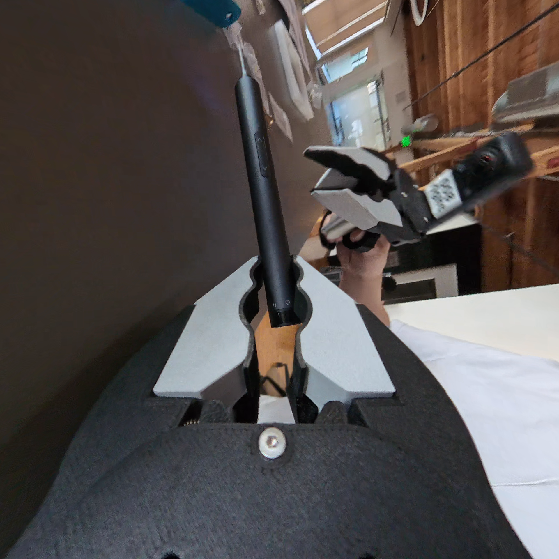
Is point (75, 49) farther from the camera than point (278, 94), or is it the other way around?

Point (278, 94) is deeper.

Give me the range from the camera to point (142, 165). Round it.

Somewhere near 11 centimeters.

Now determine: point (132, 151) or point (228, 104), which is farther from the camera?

Point (228, 104), I'd say.

